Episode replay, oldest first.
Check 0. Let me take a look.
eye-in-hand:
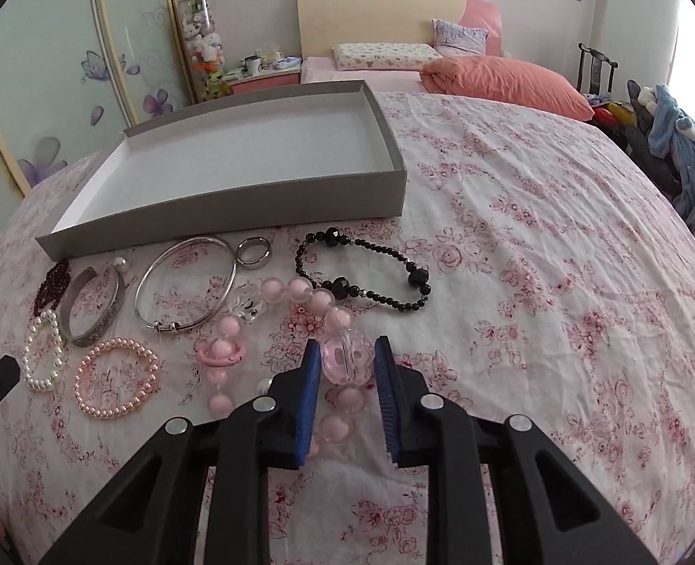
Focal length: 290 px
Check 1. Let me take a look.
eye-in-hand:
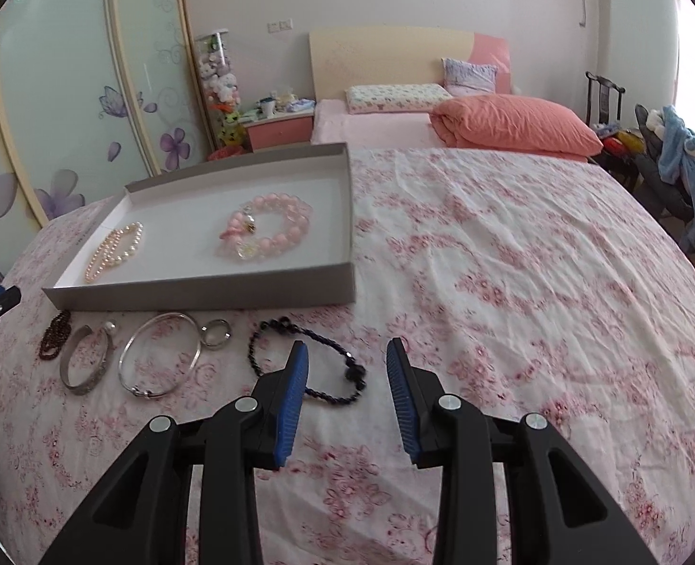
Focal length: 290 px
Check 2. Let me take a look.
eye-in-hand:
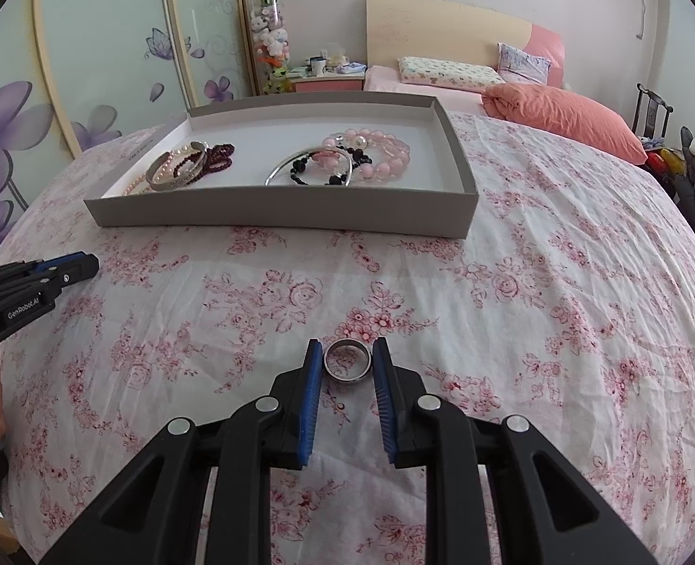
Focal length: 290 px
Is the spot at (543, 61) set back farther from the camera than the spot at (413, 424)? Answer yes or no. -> Yes.
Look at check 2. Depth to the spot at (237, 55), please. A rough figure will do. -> About 149cm from the camera.
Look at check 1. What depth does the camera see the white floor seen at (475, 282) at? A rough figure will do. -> 19cm, roughly.
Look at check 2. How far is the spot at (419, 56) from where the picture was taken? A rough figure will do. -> The camera is 152cm from the spot at (419, 56).
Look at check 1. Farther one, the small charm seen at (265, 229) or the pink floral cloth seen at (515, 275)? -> The small charm is further away.
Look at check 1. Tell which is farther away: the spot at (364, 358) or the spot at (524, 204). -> I think the spot at (524, 204).
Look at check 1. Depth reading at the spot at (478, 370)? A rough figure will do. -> That's 14cm.
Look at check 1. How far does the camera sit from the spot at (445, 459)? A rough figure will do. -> 6cm or so.
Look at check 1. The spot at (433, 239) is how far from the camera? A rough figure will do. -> Roughly 23cm from the viewpoint.
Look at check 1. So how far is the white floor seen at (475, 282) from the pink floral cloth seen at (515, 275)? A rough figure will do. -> Around 4cm.
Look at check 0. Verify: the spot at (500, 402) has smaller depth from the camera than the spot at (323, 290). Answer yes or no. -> Yes.
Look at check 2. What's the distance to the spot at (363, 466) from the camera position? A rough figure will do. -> The depth is 10cm.
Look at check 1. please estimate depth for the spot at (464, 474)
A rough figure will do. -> Around 5cm.
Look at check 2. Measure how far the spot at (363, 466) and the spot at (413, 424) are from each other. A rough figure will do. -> About 5cm, straight-line.
